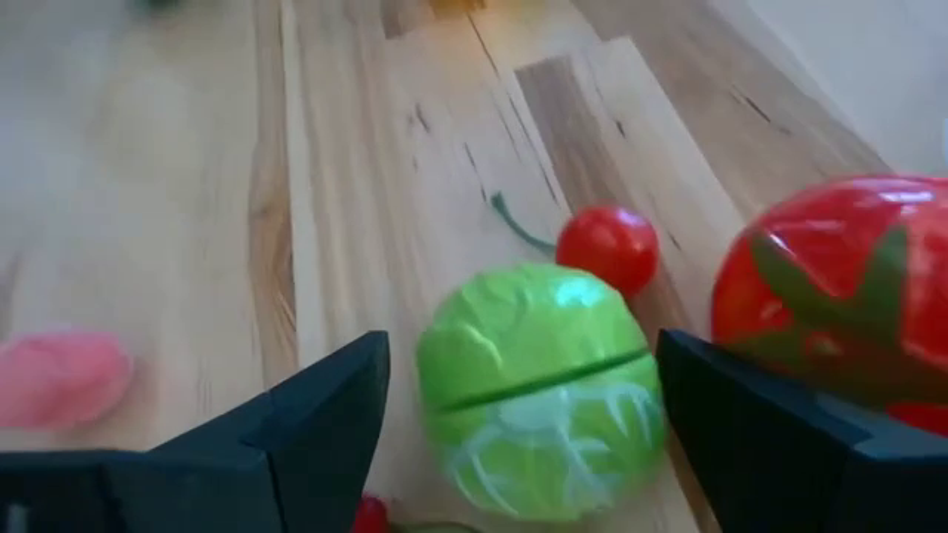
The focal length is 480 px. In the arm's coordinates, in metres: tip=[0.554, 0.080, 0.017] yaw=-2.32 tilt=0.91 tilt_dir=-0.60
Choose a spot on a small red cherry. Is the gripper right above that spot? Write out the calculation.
Small red cherry: pixel (609, 247)
Going straight down, the gripper lands at: (528, 349)
Offset right in the image ≈ 0.021 m
Offset up in the image ≈ 0.022 m
Image right, in the arm's axes = (cos(yaw), sin(yaw)) = (cos(-2.32), sin(-2.32)) = (-0.681, -0.732)
Image up, in the arm's axes = (-sin(yaw), cos(yaw)) = (0.732, -0.681)
Move = offset right × image right + offset up × image up = 0.021 × (-0.681, -0.732) + 0.022 × (0.732, -0.681) = (0.002, -0.030) m
Target = tip + move = (0.554, 0.080) + (0.002, -0.030) = (0.556, 0.050) m
Distance to move = √(0.002² + (-0.030)²) = 0.030 m
Lined up (within 0.02 m)? 0.030 ≥ 0.02, so no
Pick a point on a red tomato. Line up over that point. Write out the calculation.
Red tomato: pixel (828, 289)
Going straight down, the gripper lands at: (528, 349)
Offset right in the image ≈ 0.052 m
Offset up in the image ≈ -0.003 m
Image right, in the arm's axes = (cos(yaw), sin(yaw)) = (cos(-2.32), sin(-2.32)) = (-0.681, -0.732)
Image up, in the arm's axes = (-sin(yaw), cos(yaw)) = (0.732, -0.681)
Move = offset right × image right + offset up × image up = 0.052 × (-0.681, -0.732) + (-0.003) × (0.732, -0.681) = (-0.038, -0.036) m
Target = tip + move = (0.554, 0.080) + (-0.038, -0.036) = (0.516, 0.044) m
Distance to move = √((-0.038)² + (-0.036)²) = 0.052 m
Lined up before moving (within 0.02 m)? 0.052 ≥ 0.02, so no
